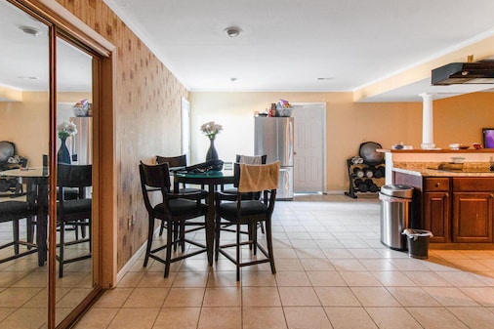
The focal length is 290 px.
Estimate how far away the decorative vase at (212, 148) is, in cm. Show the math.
Edges: (209, 138), (213, 160)
True span ≈ 25.9 cm
Span in the image = √((213 - 209)² + (160 - 138)²) = 22 px
Depth = focal length × true span / span in the image = 290 × 25.9 / 22 = 341.4 cm
